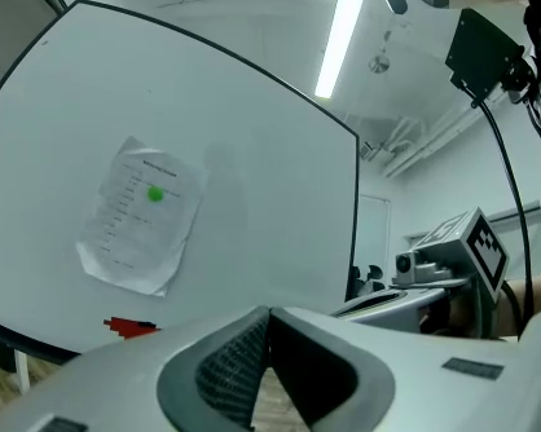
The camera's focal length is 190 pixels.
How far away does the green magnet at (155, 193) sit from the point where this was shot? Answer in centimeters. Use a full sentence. The green magnet at (155, 193) sits 37.4 centimeters from the camera.
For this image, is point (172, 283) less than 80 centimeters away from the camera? Yep
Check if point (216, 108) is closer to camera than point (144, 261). Nope
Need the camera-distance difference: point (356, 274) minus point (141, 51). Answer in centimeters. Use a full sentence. Subtracting the depth of point (141, 51) from that of point (356, 274) gives 219.0 centimeters.
